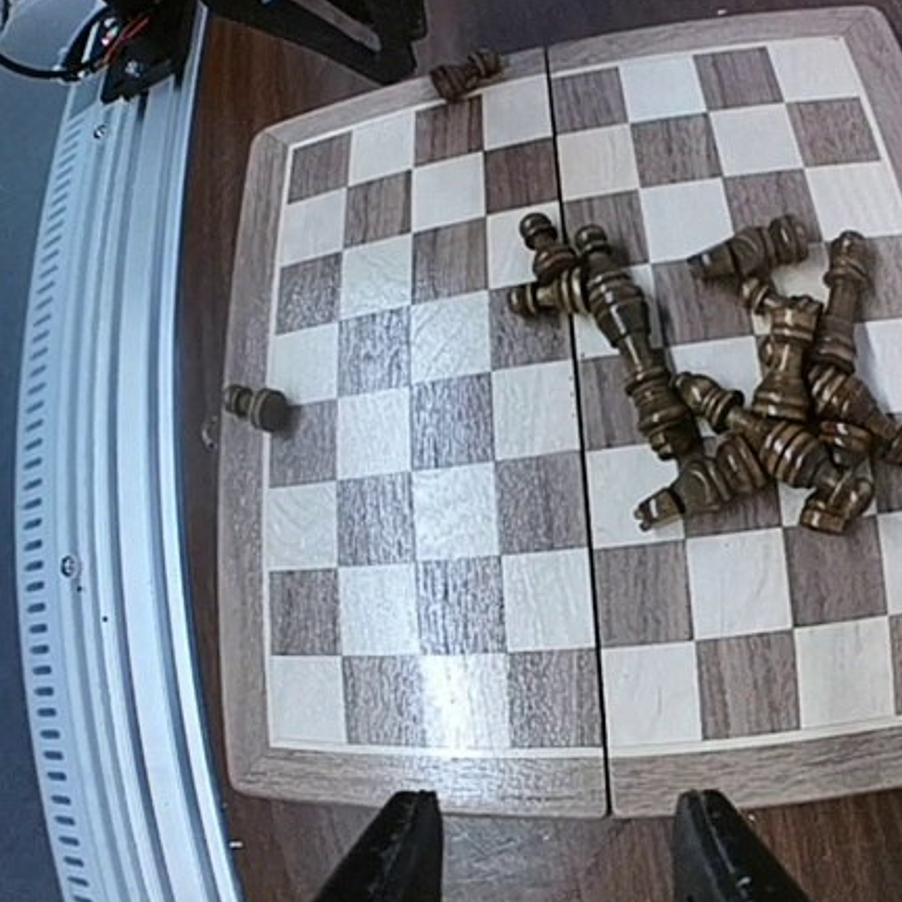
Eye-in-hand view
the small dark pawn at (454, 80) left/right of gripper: left
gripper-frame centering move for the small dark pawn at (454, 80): 0.039 m to the left; 0.120 m up
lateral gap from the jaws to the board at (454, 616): 0.031 m to the left
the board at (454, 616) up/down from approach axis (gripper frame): 0.051 m down
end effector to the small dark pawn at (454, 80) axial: 0.235 m
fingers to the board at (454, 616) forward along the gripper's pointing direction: 0.118 m
